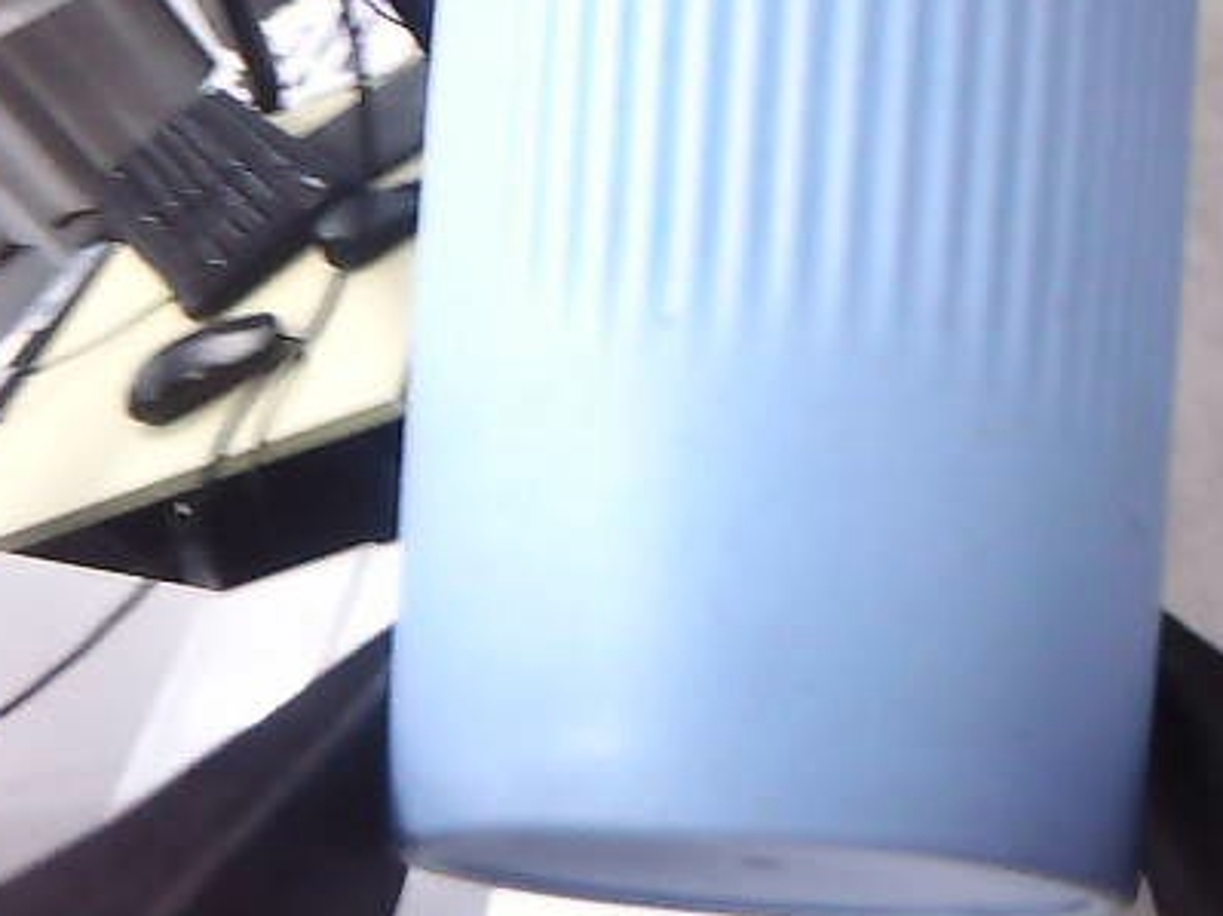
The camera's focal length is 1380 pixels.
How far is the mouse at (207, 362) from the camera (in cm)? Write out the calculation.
Real size ~ 10.5 cm
Edges: (128, 406), (277, 325)
Apparent size = sqrt((277 - 128)**2 + (406 - 325)**2) = 170 px
Distance from the camera = focal length * real size / apparent size = 1380 * 10.5 / 170 = 85.2 cm
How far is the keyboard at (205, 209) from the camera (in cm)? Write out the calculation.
Real size ~ 14.4 cm
Edges: (148, 262), (286, 135)
Apparent size = sqrt((286 - 148)**2 + (262 - 135)**2) = 188 px
Distance from the camera = focal length * real size / apparent size = 1380 * 14.4 / 188 = 105.7 cm
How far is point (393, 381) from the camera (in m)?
0.78
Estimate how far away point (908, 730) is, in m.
0.08
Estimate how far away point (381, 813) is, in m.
0.10
